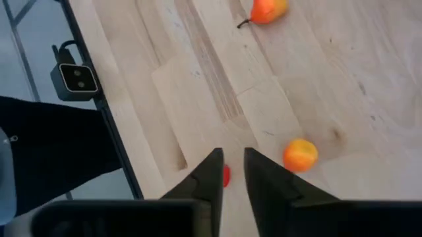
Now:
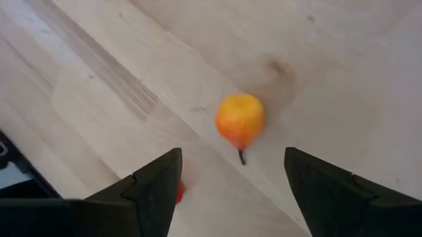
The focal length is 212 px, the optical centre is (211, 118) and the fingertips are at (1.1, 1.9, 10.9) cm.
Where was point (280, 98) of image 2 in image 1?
[328, 153]
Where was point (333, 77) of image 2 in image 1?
[370, 157]
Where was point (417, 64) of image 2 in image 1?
out of view
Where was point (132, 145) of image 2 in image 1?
[204, 132]
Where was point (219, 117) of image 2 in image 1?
[289, 149]
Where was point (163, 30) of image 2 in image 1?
[271, 73]
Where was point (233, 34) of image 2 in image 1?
[319, 100]
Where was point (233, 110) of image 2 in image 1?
[301, 150]
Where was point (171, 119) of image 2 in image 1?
[245, 130]
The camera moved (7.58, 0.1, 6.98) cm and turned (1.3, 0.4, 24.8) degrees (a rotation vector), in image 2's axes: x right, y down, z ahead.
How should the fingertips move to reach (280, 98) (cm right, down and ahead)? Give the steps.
Same point in image 1: (328, 153)
Lens distortion: small
Corrected for the turn = (328, 153) rotated by (-1.3, -0.4, -24.8) degrees = (331, 106)
Parallax in x = 331 − 280 = 51 px
Pixels from centre = 331 − 211 = 120 px
Depth = (focal length × move right − pixels from centre × move ahead) / parallax = (212 × 7.58 − 120 × 6.98) / 51 = (1606.96 − 837.6) / 51 = 769.36 / 51 = 15.1 cm
Right of the camera = (x − centre x) × depth / focal length = (280 − 211) × 15.1 / 212 = 4.9 cm
Down from the camera = (y − centre y) × depth / focal length = (98 − 118) × 15.1 / 212 = -1.4 cm
Offset = (right, down, depth) − fingertips = (4.9, -1.4, 15.1) − (1.1, 1.9, 10.9) = (3.8, -3.3, 4.2) cm
Between the fingers? no
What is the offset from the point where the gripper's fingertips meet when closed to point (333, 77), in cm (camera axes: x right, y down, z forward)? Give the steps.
Same point in image 1: (370, 157)
Lens distortion: small
Corrected for the turn = (370, 157) rotated by (-1.3, -0.4, -24.8) degrees = (371, 92)
Parallax in x = 371 − 333 = 38 px
Pixels from centre = 371 − 211 = 160 px
Depth = (focal length × move right − pixels from centre × move ahead) / parallax = (212 × 7.58 − 160 × 6.98) / 38 = (1606.96 − 1116.8) / 38 = 490.16 / 38 = 12.9 cm
Right of the camera = (x − centre x) × depth / focal length = (333 − 211) × 12.9 / 212 = 7.4 cm
Down from the camera = (y − centre y) × depth / focal length = (77 − 118) × 12.9 / 212 = -2.5 cm
Offset = (right, down, depth) − fingertips = (7.4, -2.5, 12.9) − (1.1, 1.9, 10.9) = (6.3, -4.4, 2.0) cm
Between the fingers? no
